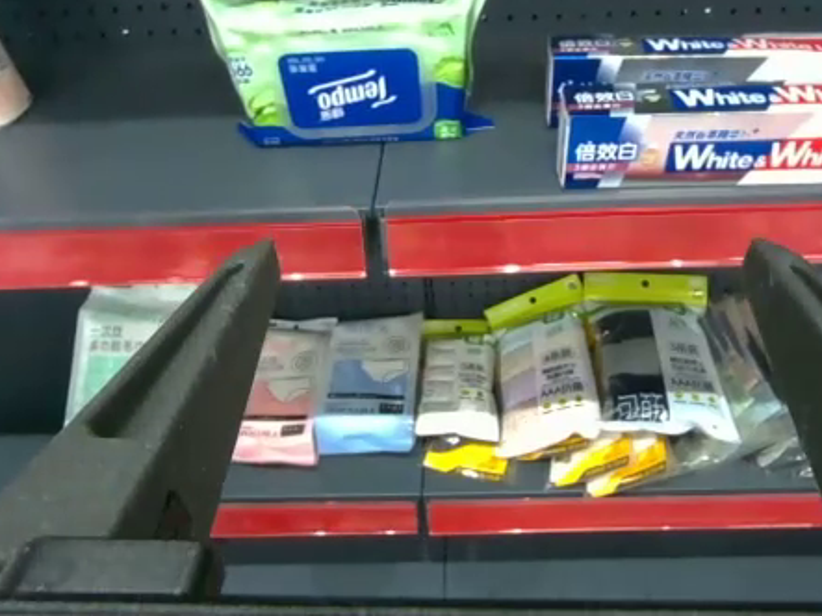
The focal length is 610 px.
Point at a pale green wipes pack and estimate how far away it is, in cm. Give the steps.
Location: (347, 56)
Edge pixels: (227, 64), (472, 57)
Size in the image = √((472 − 227)² + (64 − 57)²) = 245 px
True size ≈ 16.5 cm
Depth = focal length × true size / size in the image = 610 × 16.5 / 245 = 41.1 cm
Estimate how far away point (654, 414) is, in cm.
62.9
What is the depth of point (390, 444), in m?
0.717
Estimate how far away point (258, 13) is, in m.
0.392
